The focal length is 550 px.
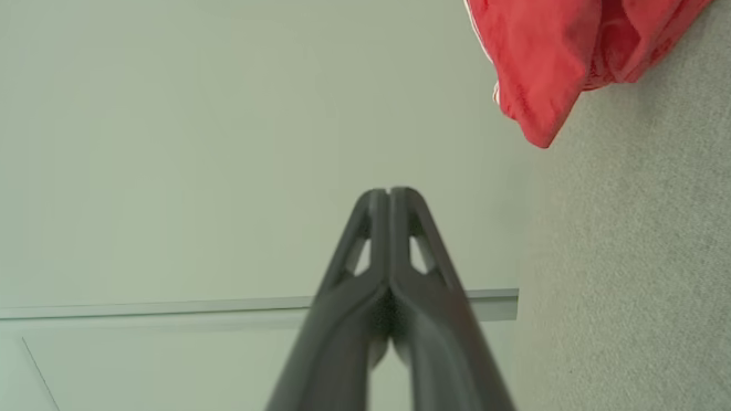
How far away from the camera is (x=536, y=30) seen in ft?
0.664

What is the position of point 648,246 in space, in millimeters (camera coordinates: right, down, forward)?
(117, 17, 224)

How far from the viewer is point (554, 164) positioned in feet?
1.020

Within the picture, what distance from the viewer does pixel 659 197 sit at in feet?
0.698

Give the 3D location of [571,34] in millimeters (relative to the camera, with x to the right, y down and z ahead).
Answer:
(75, -62, 193)

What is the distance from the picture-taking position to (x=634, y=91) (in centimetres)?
22.1

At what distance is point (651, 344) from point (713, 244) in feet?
0.206

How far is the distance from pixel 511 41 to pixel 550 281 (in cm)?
17.1

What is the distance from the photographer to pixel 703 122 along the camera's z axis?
18.1cm

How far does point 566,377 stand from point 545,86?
188mm

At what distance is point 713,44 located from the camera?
0.563 ft

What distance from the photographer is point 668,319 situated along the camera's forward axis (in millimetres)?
216

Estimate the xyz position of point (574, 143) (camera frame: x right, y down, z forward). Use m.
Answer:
(0.110, -0.033, 0.283)

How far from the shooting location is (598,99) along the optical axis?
252 millimetres

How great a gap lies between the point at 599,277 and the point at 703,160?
0.100 m

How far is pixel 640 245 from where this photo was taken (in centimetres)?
23.0
